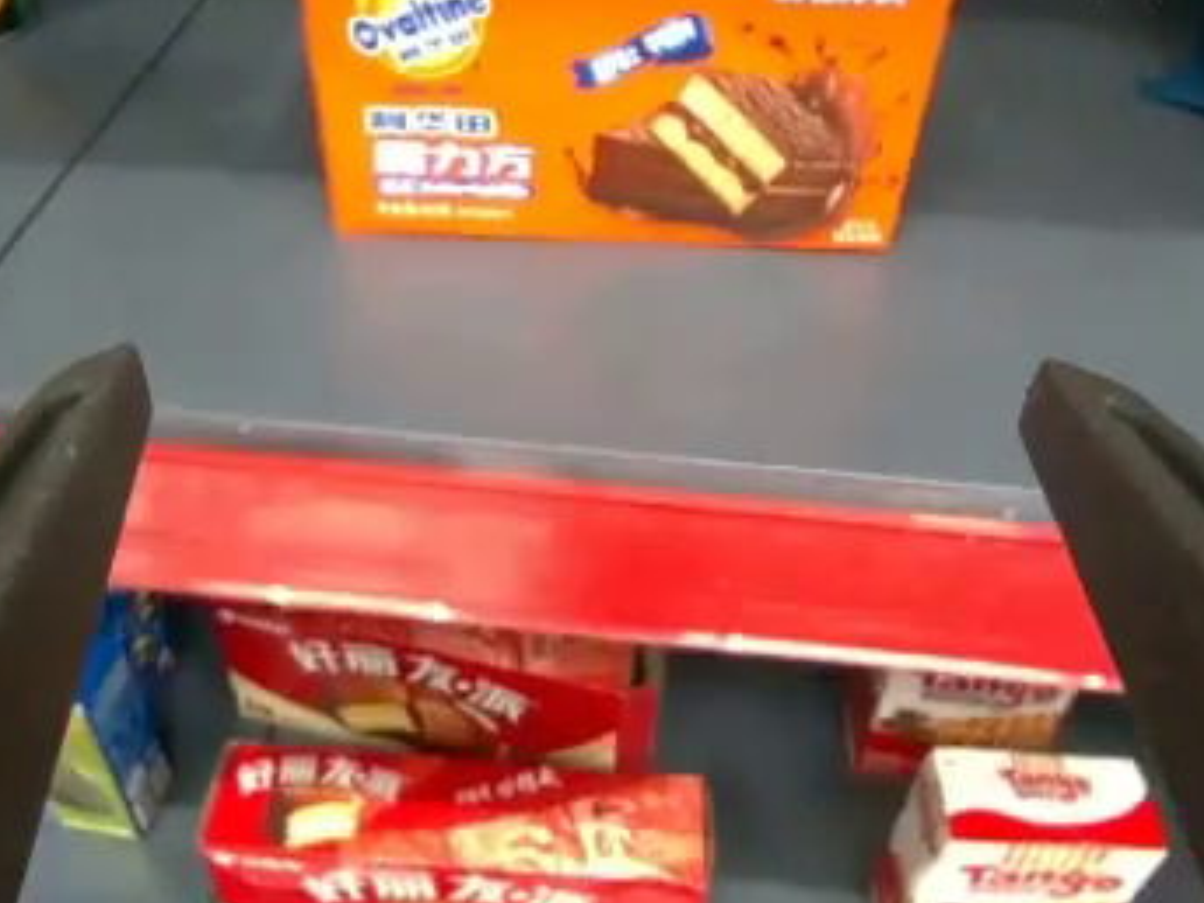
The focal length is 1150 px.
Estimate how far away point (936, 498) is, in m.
0.283
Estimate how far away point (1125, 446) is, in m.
0.106
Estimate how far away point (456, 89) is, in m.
0.327
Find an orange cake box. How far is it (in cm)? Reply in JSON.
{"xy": [624, 54], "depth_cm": 31.7}
